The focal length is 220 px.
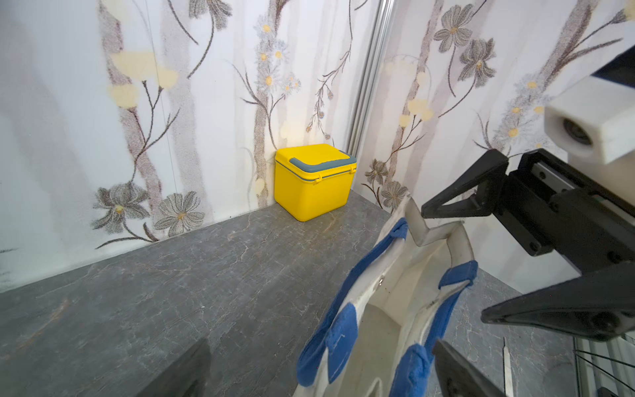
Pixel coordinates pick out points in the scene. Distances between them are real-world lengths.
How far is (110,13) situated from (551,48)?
75.1 cm

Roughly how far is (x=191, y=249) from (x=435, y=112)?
0.65m

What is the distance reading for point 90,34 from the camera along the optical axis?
0.30m

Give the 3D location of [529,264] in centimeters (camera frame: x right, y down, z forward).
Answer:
(48.3, 15.3, 52.1)

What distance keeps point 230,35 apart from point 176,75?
11.8 centimetres

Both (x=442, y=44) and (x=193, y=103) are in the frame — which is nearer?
(x=193, y=103)

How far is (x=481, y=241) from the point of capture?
1.911 ft

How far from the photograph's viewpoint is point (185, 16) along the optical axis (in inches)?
14.12

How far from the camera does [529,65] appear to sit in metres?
0.46

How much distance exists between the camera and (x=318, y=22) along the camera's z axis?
1.679 ft

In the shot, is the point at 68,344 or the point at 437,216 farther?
the point at 68,344

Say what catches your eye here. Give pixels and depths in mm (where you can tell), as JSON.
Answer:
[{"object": "bag", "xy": [377, 326]}, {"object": "closed yellow box", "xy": [313, 182], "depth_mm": 518}]

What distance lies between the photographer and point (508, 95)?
0.49 m

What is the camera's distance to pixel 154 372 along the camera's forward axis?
0.896ft

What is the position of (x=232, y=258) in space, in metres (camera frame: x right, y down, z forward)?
(-0.173, 0.113, 0.426)

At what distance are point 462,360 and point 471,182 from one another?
16.2 cm

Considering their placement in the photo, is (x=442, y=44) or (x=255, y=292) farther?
(x=442, y=44)

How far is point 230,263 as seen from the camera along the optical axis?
41.6 centimetres
